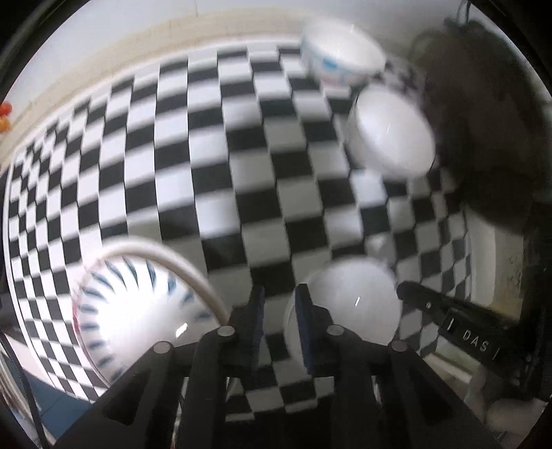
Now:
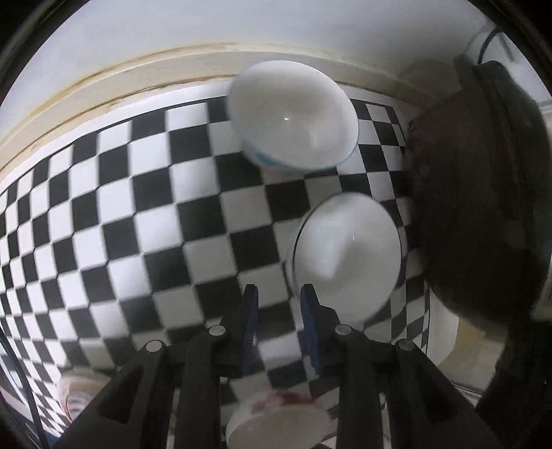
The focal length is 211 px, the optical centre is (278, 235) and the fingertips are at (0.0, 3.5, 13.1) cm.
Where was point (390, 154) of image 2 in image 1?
[413, 95]
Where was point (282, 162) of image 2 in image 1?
[341, 62]
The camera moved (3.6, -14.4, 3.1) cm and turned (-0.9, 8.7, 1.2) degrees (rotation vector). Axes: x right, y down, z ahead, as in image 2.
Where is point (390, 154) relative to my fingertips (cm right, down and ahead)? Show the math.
In image 1: (413, 95)
Lens distortion: too large to triangulate
Estimated depth ≈ 25.1 cm
Right of the camera ≈ 15.8 cm
Down from the camera ≈ -11.4 cm
Offset = (right, down, depth) − fingertips = (15.8, -11.4, 25.1) − (0.0, 3.5, 13.1) = (15.8, -14.9, 12.0) cm
Between the fingers? no
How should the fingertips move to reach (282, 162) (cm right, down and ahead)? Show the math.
In image 1: (341, 62)
Lens distortion: too large to triangulate
Estimated depth ≈ 14.1 cm
Right of the camera ≈ 0.3 cm
Down from the camera ≈ -5.1 cm
Offset = (right, down, depth) − fingertips = (0.3, -5.1, 14.1) − (0.0, 3.5, 13.1) = (0.3, -8.6, 1.0) cm
Between the fingers? no
